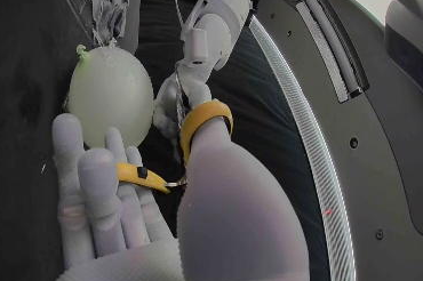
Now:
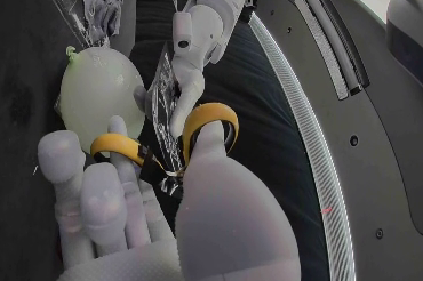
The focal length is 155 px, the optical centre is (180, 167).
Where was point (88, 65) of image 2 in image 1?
[99, 64]
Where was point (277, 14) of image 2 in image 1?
[277, 17]
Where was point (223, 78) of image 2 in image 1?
[225, 81]
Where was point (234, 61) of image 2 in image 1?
[236, 64]
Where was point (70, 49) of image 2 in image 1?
[80, 48]
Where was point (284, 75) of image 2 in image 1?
[284, 78]
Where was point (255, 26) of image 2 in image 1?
[255, 29]
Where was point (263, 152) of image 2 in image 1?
[264, 154]
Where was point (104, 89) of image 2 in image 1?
[115, 88]
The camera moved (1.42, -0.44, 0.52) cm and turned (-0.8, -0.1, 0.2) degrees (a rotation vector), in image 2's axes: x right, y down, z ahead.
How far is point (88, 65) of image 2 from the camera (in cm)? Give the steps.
In image 1: (99, 64)
Lens distortion: too large to triangulate
Estimated depth ≈ 17.5 cm
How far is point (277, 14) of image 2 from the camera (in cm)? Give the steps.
In image 1: (277, 17)
Lens distortion: too large to triangulate
Estimated depth ≈ 149.5 cm
